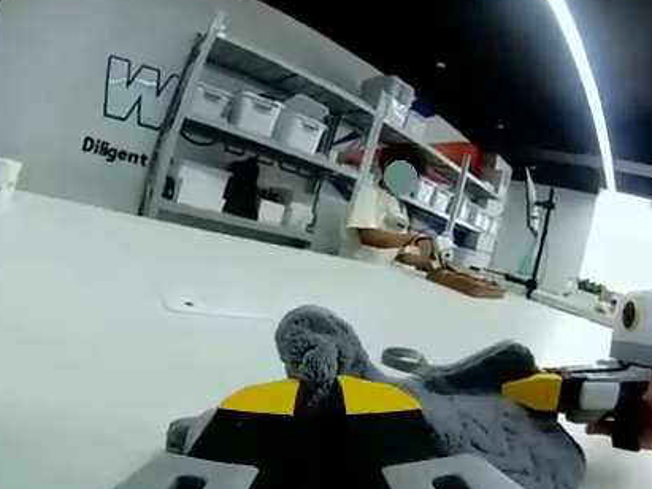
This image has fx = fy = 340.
Say the depth of pixel (306, 231). In meters, please. Number only.

2.59

Say the depth of pixel (113, 192). In meters, please. Number only.

2.11

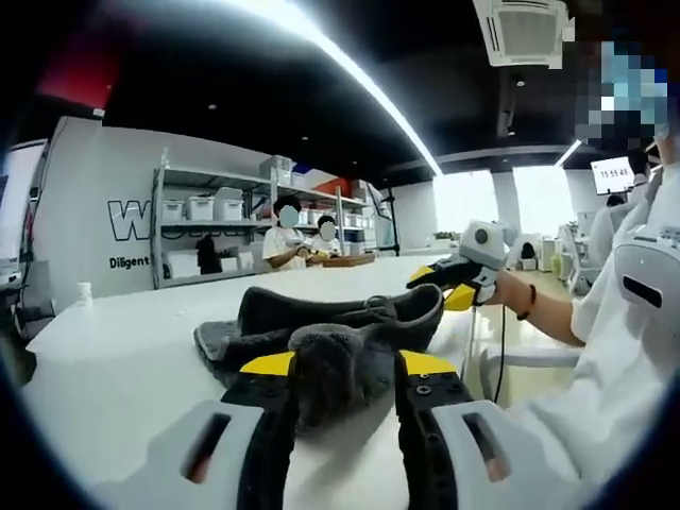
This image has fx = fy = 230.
Say the depth of pixel (363, 199). In meters, please. Number only.

5.30

Say the depth of pixel (390, 284). In meters, please. Number only.

0.71

